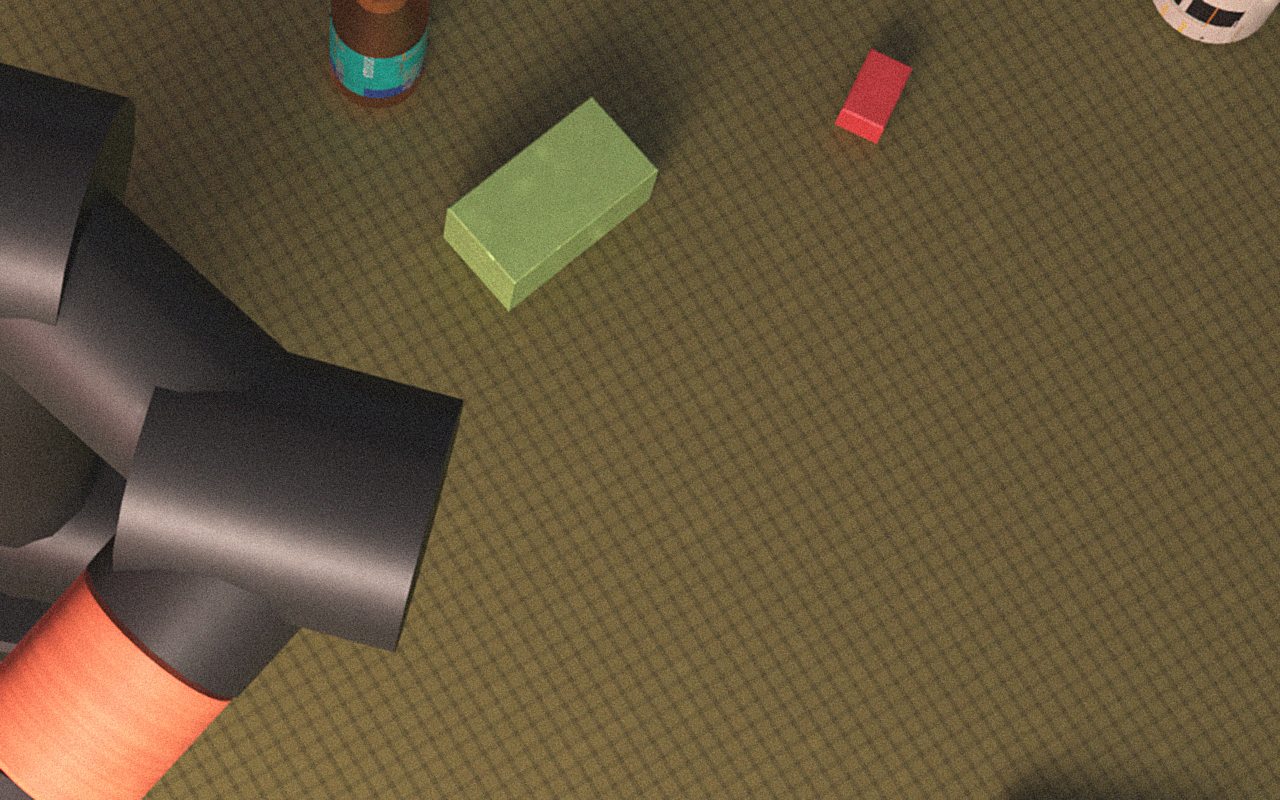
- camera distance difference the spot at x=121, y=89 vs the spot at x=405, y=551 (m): 0.54
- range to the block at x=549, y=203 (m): 1.60
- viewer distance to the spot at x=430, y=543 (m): 1.59
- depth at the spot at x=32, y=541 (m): 1.43
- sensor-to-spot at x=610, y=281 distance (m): 1.64
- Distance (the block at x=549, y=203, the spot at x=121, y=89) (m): 0.24
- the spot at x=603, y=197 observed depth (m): 1.61
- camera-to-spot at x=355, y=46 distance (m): 1.58
